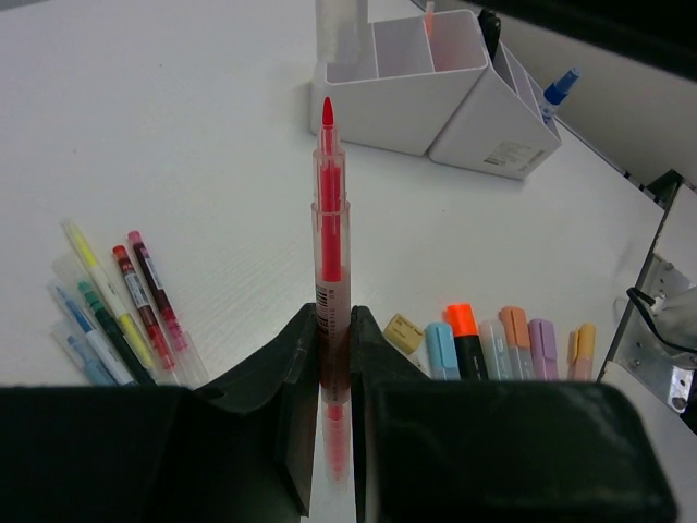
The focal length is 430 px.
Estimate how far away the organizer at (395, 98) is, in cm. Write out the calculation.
Actual span ≈ 17.2 cm
Opposite edges: (311, 101), (479, 76)
Span in pixels = √((479 - 311)² + (101 - 76)²) = 170 px
Distance = focal length · actual span / span in pixels = 430 · 17.2 / 170 = 43.5 cm
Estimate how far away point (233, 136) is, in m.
0.436
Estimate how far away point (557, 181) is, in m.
0.575
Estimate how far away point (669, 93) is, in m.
0.624
